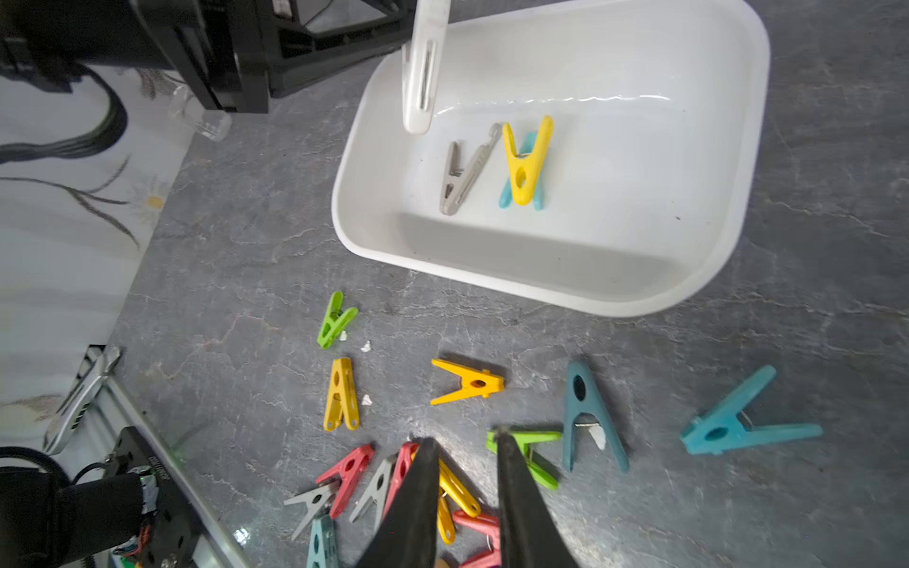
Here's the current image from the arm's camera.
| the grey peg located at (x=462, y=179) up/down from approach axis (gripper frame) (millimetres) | 38 up |
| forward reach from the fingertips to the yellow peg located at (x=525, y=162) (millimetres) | 164 |
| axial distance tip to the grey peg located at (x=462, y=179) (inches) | 7.8 |
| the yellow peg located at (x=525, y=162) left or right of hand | right |
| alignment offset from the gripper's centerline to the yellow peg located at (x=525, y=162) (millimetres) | 42 right, then 54 up |
